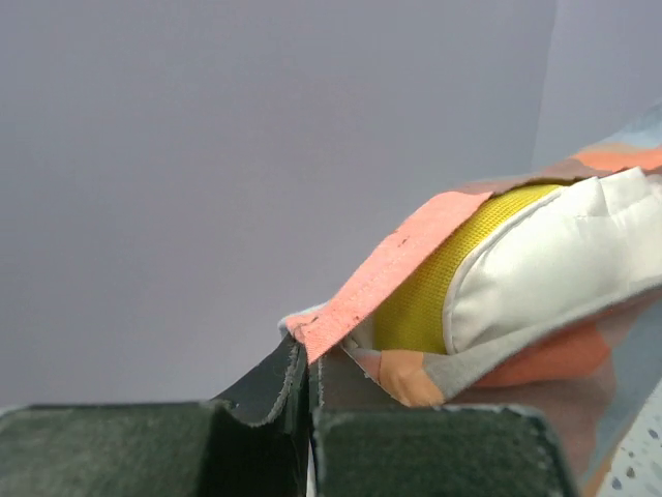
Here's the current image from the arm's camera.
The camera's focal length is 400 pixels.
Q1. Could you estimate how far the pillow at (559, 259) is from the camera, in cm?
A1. 13.9 cm.

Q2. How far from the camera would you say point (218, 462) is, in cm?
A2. 3.6 cm.

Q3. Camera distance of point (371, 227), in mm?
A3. 814 mm.

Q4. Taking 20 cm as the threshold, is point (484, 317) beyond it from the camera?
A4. No.

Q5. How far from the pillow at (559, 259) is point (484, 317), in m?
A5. 0.033 m.

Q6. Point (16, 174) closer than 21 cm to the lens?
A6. No.

